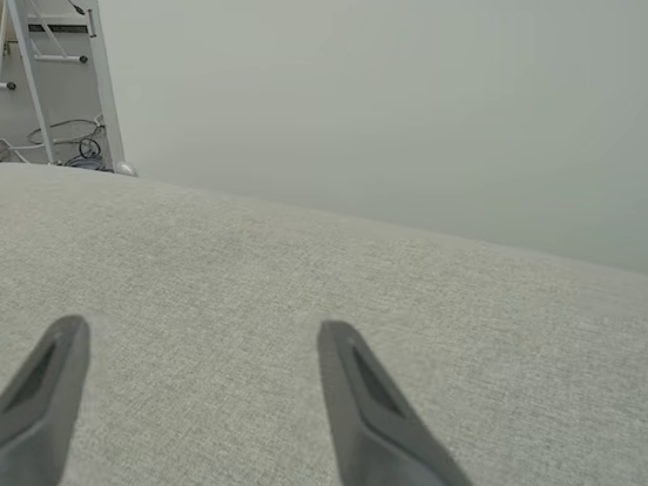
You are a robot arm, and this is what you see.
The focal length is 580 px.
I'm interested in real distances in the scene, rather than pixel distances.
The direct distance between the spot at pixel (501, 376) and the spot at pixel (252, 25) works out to 50cm.
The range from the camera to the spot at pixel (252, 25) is 64cm.
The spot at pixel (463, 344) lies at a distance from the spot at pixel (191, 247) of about 18cm.
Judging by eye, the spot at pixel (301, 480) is 22cm from the camera.
